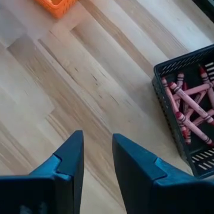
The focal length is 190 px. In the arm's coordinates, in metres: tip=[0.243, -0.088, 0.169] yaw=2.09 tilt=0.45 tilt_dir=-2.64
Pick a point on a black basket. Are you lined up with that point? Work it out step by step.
Black basket: at (206, 116)
Where the gripper would land: (90, 130)
Gap right in the image ≈ 0.162 m
Gap up in the image ≈ 0.021 m
Image right, in the arm's axes = (cos(yaw), sin(yaw)) = (cos(2.09), sin(2.09)) = (-0.496, 0.868)
Image up, in the arm's axes = (-sin(yaw), cos(yaw)) = (-0.868, -0.496)
Move = gap right × image right + gap up × image up = 0.162 × (-0.496, 0.868) + 0.021 × (-0.868, -0.496) = (-0.099, 0.130) m
Target = tip + move = (0.243, -0.088) + (-0.099, 0.130) = (0.144, 0.042) m
Length of the move = √((-0.099)² + 0.130²) = 0.163 m
Lined up (within 0.02 m)? 0.163 ≥ 0.02, so no
